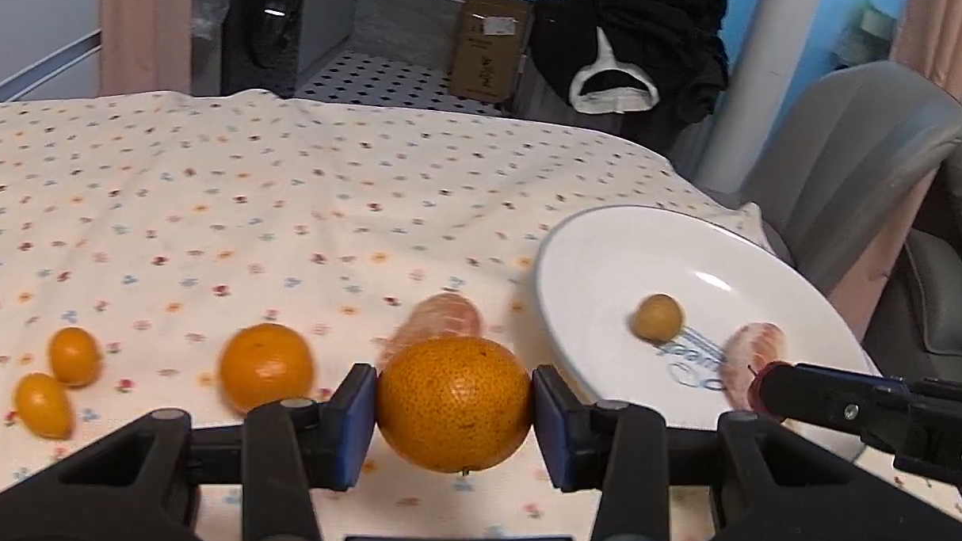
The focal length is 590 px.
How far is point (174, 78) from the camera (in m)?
1.175
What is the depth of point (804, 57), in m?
1.109
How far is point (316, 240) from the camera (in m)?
0.323
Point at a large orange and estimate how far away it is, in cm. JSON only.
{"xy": [456, 408], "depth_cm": 13.5}
